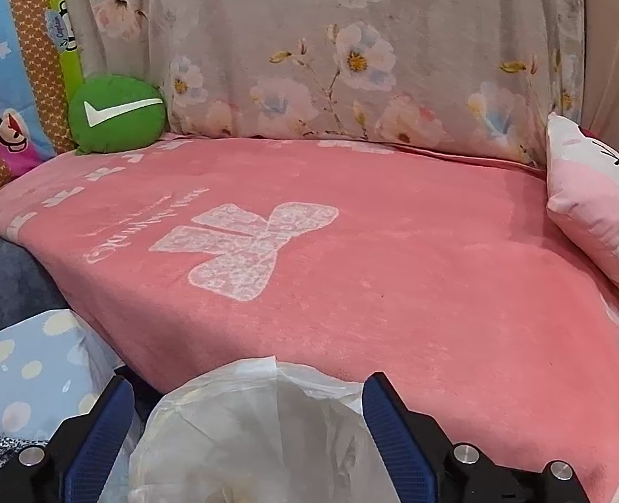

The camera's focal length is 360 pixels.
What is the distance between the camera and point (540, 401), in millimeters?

~280mm

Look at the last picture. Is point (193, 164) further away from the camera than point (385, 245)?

yes

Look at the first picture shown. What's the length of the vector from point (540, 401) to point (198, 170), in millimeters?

~785mm

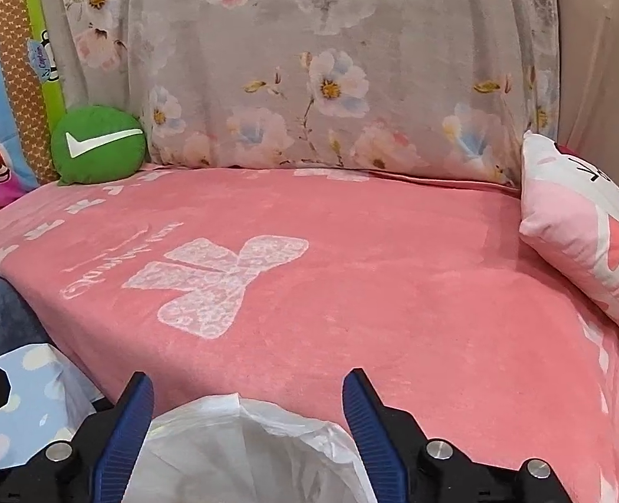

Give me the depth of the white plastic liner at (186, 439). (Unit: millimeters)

~333mm

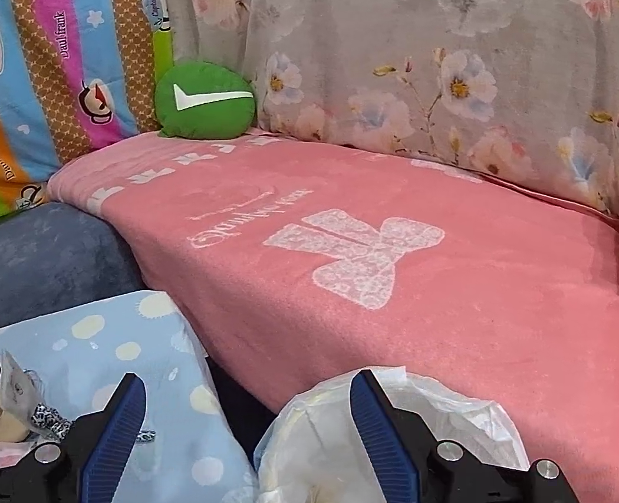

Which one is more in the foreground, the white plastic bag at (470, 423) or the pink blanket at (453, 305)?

the white plastic bag

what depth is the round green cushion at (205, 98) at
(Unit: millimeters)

~1121mm

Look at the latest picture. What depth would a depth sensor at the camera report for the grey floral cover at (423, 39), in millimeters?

~769mm

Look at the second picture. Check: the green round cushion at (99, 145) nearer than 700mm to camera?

no

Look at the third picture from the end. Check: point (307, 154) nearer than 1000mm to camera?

yes

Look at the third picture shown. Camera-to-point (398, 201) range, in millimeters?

~701mm

